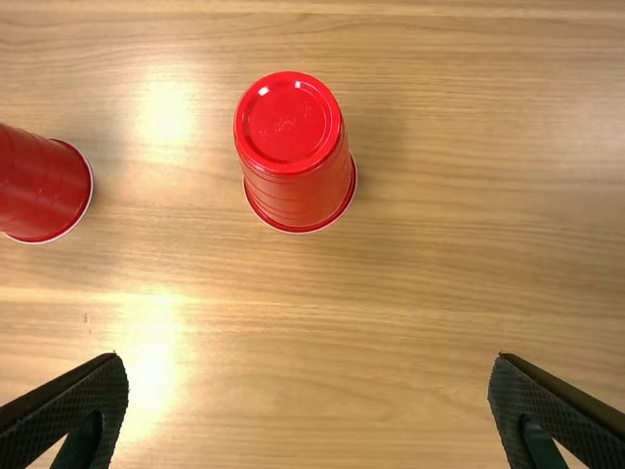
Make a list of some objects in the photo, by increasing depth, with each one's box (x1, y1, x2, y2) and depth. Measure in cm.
- red plastic cup: [233, 71, 356, 234], 21.2 cm
- red plastic cup: [0, 124, 94, 243], 29.4 cm

